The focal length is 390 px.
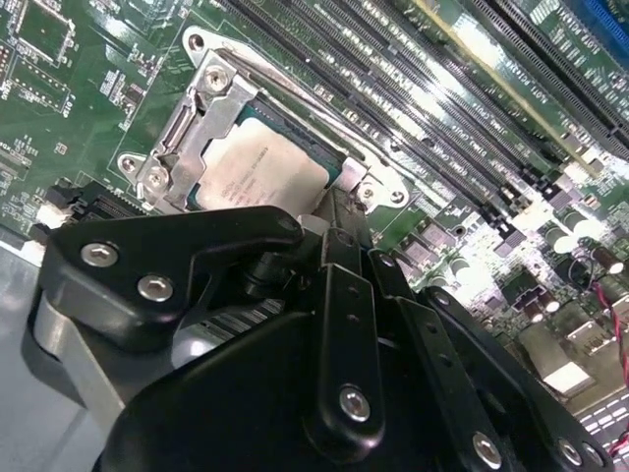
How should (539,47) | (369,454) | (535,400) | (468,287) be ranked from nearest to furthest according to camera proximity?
(369,454) < (535,400) < (539,47) < (468,287)

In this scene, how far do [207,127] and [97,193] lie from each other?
2.27 inches

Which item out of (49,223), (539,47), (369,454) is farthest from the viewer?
(49,223)

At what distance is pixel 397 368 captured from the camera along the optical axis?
86 mm

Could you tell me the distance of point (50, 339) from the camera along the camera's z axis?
72mm

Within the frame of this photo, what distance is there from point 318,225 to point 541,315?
115 millimetres

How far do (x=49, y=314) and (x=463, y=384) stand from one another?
0.080 m

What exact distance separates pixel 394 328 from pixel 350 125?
8.1cm

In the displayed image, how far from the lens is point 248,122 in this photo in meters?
0.142

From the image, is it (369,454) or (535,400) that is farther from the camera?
(535,400)

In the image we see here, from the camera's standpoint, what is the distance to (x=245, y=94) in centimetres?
13.8

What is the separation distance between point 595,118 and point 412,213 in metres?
0.072

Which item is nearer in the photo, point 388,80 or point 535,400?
point 535,400

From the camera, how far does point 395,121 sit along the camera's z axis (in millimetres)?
145

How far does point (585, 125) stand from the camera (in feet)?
0.463

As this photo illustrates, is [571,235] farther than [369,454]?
Yes

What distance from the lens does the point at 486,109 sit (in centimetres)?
14.2

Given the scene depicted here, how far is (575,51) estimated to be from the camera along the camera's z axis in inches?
5.25

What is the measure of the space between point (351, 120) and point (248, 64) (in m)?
0.042

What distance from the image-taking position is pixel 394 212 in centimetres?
16.5

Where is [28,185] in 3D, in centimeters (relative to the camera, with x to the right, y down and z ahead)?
(-12.2, -2.1, 16.5)

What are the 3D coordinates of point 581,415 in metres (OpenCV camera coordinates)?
(0.116, 0.079, 0.167)

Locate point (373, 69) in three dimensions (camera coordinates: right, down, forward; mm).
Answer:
(22, -58, 137)
